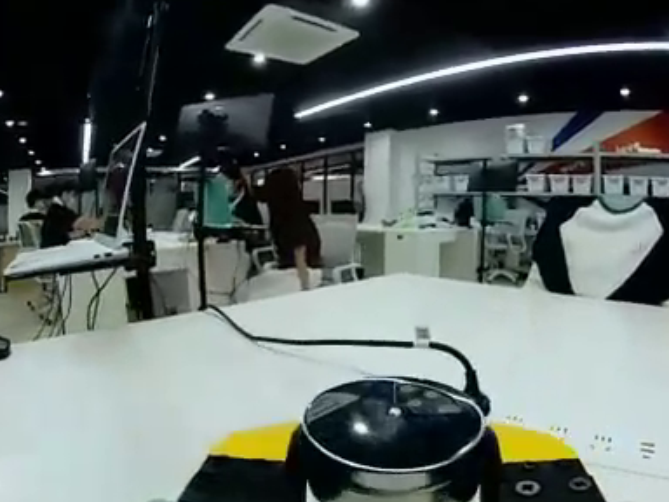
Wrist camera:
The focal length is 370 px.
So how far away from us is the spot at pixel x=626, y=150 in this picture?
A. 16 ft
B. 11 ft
B
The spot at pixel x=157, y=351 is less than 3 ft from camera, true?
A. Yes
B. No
A
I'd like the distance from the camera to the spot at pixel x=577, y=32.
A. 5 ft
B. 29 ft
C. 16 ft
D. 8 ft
D
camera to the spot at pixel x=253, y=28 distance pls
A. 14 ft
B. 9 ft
B
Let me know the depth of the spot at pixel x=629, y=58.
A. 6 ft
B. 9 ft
B
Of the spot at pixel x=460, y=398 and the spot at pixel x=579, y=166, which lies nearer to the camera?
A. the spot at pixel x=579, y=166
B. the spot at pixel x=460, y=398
B
